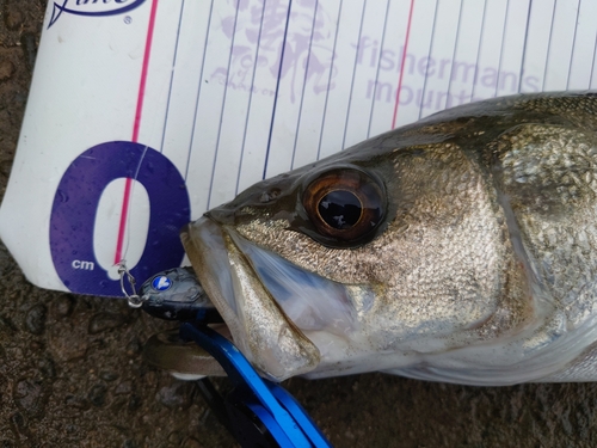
the purple number 0_width (centimetres)	5
estimated depth of the purple number 0 (centimetres)	29
